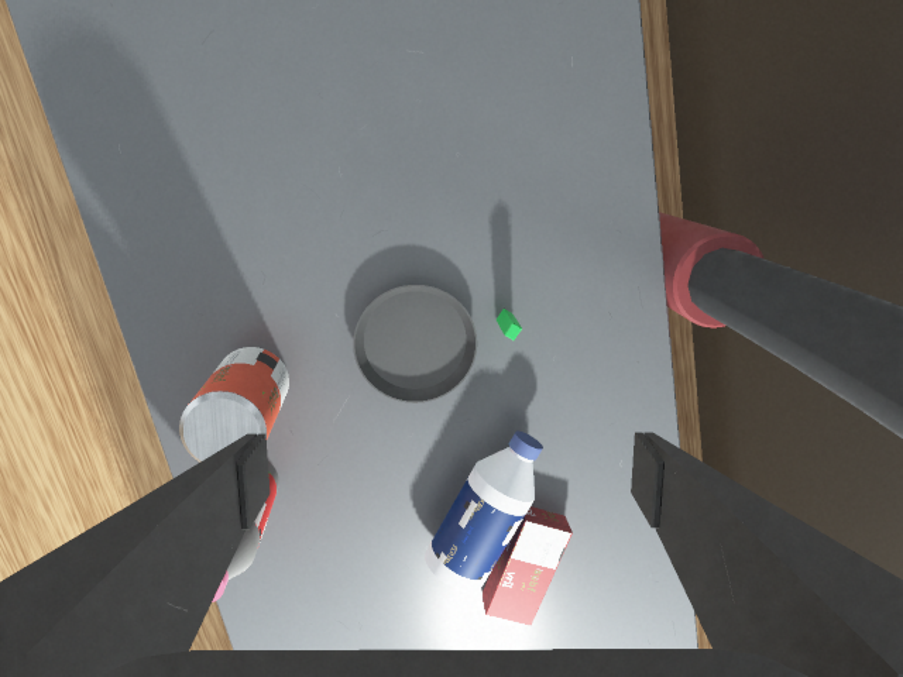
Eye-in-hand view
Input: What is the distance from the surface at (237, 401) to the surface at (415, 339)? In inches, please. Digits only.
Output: 7.1
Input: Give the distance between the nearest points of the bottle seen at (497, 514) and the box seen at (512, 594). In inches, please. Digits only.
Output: 0.3
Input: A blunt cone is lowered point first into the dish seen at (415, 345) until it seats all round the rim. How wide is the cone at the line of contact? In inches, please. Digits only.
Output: 4.4
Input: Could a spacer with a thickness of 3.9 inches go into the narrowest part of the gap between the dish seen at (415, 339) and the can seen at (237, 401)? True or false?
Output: false
